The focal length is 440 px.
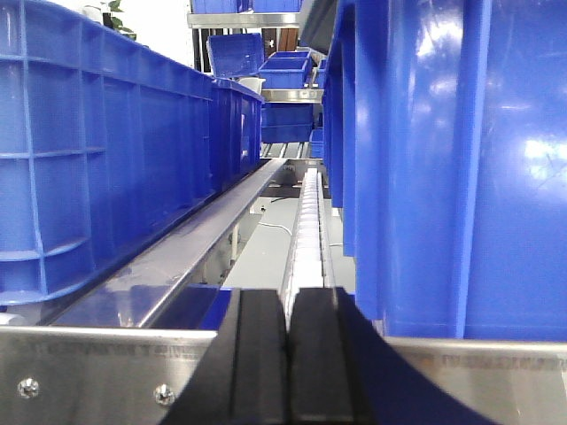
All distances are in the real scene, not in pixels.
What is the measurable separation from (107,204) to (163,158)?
0.380 feet

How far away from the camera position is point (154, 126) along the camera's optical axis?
400 millimetres

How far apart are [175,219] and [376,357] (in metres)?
0.404

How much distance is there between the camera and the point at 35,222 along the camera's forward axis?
0.837 ft

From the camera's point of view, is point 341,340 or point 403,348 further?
point 403,348

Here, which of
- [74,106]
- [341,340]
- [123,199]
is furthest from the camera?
[123,199]

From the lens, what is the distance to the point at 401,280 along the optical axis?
193mm

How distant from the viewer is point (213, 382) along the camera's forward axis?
7.8 cm

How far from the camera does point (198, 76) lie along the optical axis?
51.8 cm

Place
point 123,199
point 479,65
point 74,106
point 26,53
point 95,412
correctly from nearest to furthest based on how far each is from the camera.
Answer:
point 479,65
point 95,412
point 26,53
point 74,106
point 123,199

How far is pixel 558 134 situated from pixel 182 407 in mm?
174

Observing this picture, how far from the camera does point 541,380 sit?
0.623ft

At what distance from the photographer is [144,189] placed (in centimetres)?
39.1

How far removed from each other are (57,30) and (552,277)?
28.3 cm

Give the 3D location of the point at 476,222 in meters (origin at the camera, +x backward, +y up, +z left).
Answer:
(-0.181, -0.010, -0.080)

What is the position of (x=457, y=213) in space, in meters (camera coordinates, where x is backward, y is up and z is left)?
(-0.179, -0.006, -0.071)

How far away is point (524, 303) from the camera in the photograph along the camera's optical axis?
0.641 feet

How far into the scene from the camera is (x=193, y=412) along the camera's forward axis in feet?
0.229

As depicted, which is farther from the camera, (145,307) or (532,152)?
(145,307)

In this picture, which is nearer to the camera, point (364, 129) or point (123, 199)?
point (364, 129)

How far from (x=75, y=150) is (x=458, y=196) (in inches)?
8.93

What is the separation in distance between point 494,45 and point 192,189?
0.416 m

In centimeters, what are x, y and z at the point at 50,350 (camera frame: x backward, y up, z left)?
(-20.1, -6.9, 10.5)
